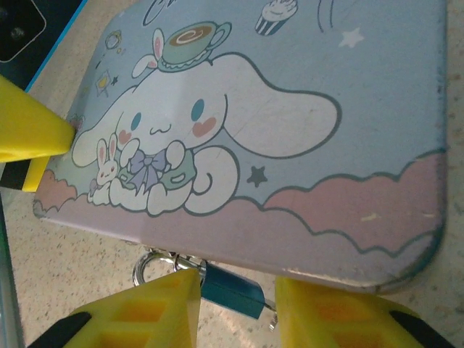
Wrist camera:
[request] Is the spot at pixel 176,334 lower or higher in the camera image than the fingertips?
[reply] The spot at pixel 176,334 is lower in the camera image.
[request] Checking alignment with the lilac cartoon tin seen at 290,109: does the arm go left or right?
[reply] With respect to the fingers, the lilac cartoon tin seen at 290,109 is located on the right.
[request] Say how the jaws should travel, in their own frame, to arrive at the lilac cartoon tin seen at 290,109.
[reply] The TCP reaches the lilac cartoon tin seen at 290,109 after a tool-frame translation of 1.3 cm right, 5.5 cm up and 0.6 cm forward.
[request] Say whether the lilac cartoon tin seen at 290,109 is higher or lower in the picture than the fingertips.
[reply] In the picture, the lilac cartoon tin seen at 290,109 appears higher than the fingertips.
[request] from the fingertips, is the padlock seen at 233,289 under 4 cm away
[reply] Yes
